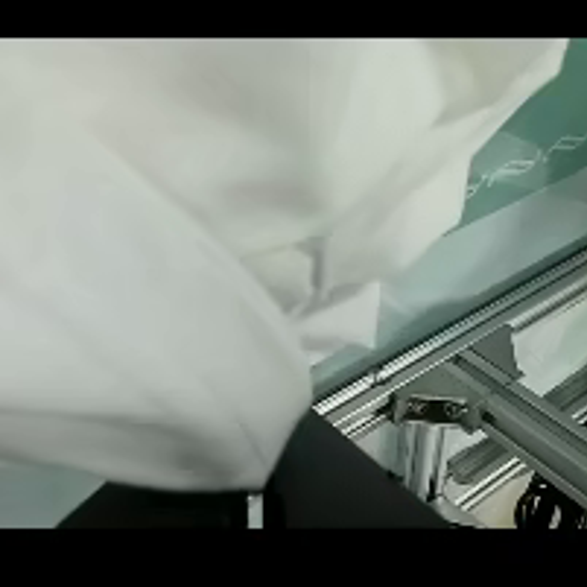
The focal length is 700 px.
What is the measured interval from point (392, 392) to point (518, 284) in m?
0.108

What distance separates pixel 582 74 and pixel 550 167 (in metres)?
0.044

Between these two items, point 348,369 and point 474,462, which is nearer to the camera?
point 348,369

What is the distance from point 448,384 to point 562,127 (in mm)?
128

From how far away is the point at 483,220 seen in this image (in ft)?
1.052

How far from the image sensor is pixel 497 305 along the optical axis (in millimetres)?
357

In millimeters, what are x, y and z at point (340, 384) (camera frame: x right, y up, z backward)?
(21, -40, -311)

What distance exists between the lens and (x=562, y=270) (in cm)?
38.9

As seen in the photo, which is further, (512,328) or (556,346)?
(556,346)

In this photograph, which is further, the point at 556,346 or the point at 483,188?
the point at 556,346

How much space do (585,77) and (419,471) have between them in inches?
8.15

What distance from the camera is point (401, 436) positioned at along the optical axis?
1.143ft

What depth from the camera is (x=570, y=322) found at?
0.442 metres

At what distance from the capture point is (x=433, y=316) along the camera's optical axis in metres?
0.333

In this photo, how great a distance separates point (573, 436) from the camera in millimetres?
300

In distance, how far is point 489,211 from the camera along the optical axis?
1.051ft

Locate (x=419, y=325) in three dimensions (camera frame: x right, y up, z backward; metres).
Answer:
(0.058, -0.015, -0.329)

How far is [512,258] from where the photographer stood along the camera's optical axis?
35.6cm

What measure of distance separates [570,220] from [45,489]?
0.945 ft

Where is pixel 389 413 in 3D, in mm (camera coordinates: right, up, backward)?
(43, -54, -318)
